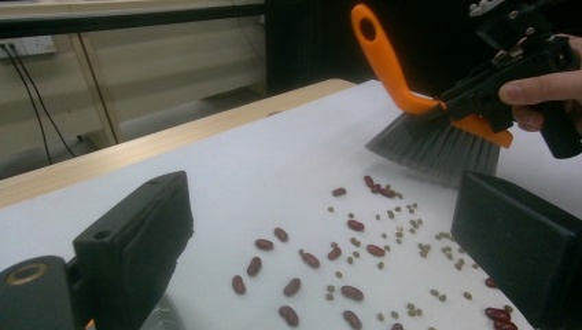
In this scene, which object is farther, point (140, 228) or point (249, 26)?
point (249, 26)

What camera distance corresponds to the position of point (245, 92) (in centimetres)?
181.6

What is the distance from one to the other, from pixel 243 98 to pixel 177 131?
140.1 centimetres

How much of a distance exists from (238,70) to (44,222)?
1473 mm

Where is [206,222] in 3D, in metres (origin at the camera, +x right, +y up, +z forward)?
(-0.079, -0.055, 0.281)

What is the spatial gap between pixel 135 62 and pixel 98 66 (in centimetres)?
14.7

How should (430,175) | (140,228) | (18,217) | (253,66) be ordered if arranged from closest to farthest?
1. (140,228)
2. (18,217)
3. (430,175)
4. (253,66)

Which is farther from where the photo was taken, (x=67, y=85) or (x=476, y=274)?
(x=67, y=85)

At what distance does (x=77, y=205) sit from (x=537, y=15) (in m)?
0.44

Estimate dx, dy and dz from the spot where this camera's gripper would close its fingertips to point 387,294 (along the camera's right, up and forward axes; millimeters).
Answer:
(63, -92, 110)

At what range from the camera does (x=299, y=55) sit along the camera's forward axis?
144.1 centimetres

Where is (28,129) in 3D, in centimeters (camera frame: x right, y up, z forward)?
(-98.3, 12.9, 110.6)

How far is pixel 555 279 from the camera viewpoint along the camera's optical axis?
0.199 ft

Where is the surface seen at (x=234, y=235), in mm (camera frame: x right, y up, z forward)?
(-50, -65, 268)

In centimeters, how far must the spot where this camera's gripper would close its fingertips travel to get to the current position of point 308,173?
23.7

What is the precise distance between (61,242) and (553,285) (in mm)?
324

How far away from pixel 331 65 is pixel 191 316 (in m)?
1.32

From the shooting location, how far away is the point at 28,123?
109.8 cm

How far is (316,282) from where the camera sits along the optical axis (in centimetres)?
23.1

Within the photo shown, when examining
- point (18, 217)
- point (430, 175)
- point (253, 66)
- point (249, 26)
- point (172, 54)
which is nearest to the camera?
point (18, 217)

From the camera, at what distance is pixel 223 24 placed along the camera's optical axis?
1459mm

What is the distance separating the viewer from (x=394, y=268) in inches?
9.53

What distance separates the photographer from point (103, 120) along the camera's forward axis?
130.7 cm

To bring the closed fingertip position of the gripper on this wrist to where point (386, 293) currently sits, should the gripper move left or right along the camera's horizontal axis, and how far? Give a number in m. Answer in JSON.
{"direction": "right", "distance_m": 0.063}

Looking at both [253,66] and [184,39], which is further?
[253,66]

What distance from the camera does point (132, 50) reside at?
1268mm

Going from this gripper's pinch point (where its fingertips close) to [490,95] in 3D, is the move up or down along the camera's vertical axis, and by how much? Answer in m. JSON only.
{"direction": "up", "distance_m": 0.066}
